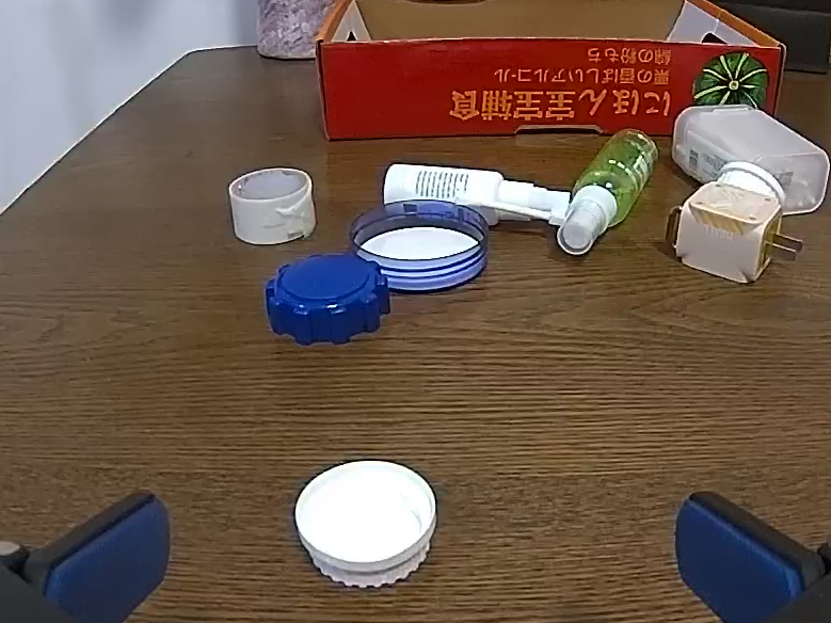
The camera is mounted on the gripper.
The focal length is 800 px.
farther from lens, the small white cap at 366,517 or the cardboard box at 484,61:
The cardboard box.
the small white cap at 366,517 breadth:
1.6 inches.
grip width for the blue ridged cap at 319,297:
2.1 inches.
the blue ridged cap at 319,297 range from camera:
13.0 inches.
